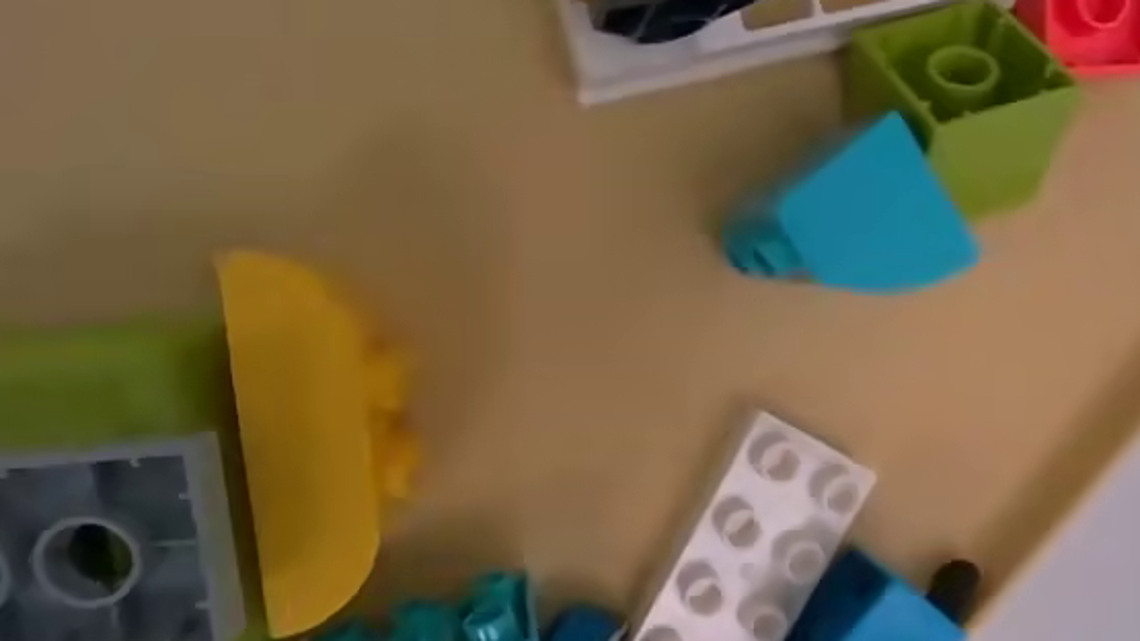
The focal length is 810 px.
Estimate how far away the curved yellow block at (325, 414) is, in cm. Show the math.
True size: about 5.5 cm
Opposite edges: (304, 266), (351, 597)
Size in pixels = sqrt((351 - 304)^2 + (597 - 266)^2) = 334 px
Distance from the camera = focal length * true size / size in pixels = 810 * 5.5 / 334 = 13.3 cm
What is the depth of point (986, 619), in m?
0.200
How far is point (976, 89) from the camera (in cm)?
15.0
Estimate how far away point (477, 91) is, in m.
0.157
